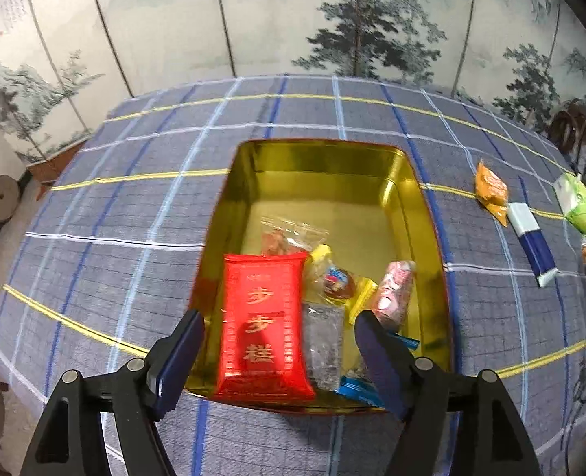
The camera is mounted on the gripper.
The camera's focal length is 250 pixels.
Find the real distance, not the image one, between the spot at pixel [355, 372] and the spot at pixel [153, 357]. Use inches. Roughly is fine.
About 5 in.
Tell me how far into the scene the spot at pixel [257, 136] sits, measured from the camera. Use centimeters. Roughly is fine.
About 33 cm.
